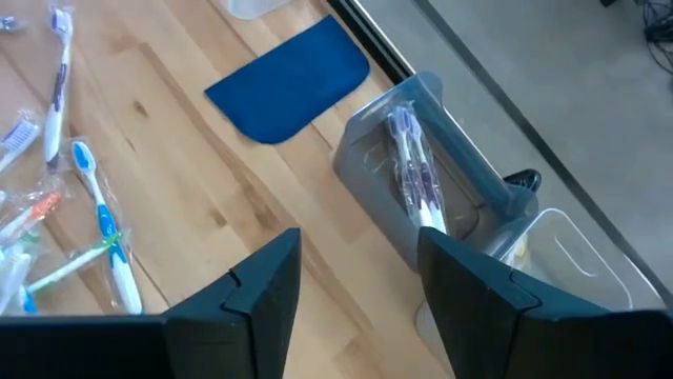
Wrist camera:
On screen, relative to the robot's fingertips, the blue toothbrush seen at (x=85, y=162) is higher.
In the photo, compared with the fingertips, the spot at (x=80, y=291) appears lower.
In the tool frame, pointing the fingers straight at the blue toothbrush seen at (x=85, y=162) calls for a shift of 245 mm to the left and 36 mm down.
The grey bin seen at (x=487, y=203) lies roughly 360 mm from the fingertips.
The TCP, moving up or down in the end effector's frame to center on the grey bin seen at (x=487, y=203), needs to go 113 mm down.
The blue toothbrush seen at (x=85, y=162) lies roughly 325 mm from the fingertips.
